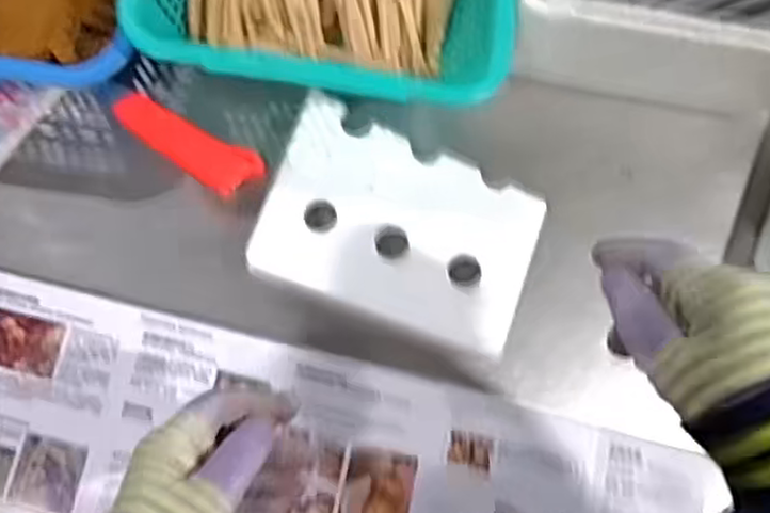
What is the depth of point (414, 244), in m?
0.571
